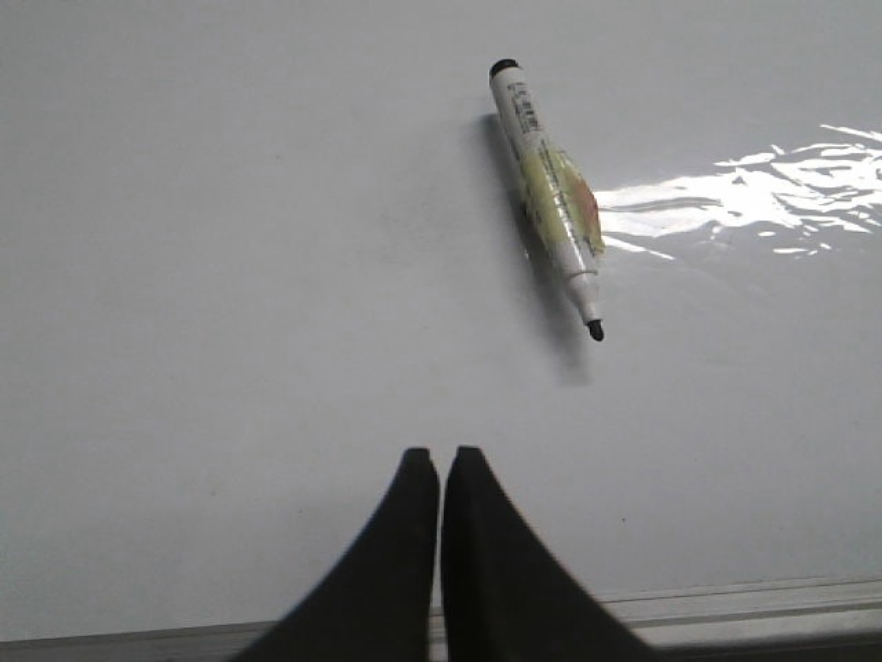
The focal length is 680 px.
<question>How far forward must the end effector still travel before its fingertips draw level with the white marker (inches)? No need to be exact.</question>
<answer>Only counting the approach direction, the white marker is forward of the fingertip plane by 7 inches.</answer>
<question>Given the gripper's current pointing direction, how far ahead of the fingertips is the whiteboard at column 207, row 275 (inches)? No need to be exact.</question>
<answer>Depth-wise, along the approach, the whiteboard lies in front of the fingers by 7 inches.</answer>
<question>Which way, and how far, should the hand shift sideways to be centered on the white marker (inches)? No need to be exact.</question>
<answer>Measured left/right from the fingertips, the white marker sits 2 inches to the right.</answer>
<question>Could you work out the full three-part move from my fingertips to the metal strip (inches)? No need to be exact.</question>
<answer>Using the gripper's own axes, the move from the fingertips to the metal strip is 4 inches to the right, 4 inches down and 3 inches forward.</answer>
